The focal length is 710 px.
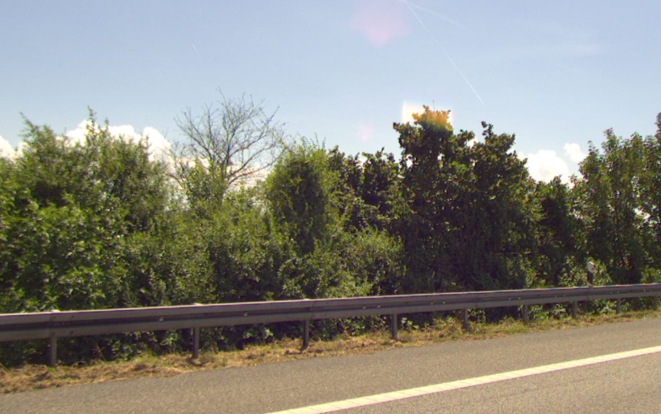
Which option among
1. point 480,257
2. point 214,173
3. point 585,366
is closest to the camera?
point 585,366

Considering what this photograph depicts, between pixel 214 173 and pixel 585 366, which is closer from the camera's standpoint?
pixel 585 366

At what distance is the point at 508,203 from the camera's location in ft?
64.6

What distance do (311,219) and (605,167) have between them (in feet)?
44.3

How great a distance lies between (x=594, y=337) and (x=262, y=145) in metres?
8.86

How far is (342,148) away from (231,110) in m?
3.63

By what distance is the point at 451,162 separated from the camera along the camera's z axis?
19.0 m

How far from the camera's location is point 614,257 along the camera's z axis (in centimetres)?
2289

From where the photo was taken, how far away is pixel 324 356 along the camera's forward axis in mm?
10009

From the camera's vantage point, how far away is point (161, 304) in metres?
11.6

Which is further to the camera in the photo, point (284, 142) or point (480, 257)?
point (480, 257)

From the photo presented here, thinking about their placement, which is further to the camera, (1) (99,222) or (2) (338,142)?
(2) (338,142)

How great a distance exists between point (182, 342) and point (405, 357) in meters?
3.94

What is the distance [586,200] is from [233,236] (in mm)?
16145

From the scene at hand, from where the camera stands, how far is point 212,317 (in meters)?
9.92

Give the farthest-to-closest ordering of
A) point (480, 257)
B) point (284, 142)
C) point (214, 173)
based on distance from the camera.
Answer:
point (480, 257)
point (284, 142)
point (214, 173)

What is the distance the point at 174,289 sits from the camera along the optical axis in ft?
40.1

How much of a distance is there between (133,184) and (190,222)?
121cm

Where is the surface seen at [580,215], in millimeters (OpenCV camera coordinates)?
(7737, 253, 21825)

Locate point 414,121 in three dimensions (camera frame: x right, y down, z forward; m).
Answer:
(2.25, -2.17, 18.98)

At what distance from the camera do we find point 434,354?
10.2m

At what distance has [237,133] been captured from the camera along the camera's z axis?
17.3 meters

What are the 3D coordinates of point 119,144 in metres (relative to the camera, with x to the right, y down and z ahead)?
(-3.88, -1.10, 13.26)
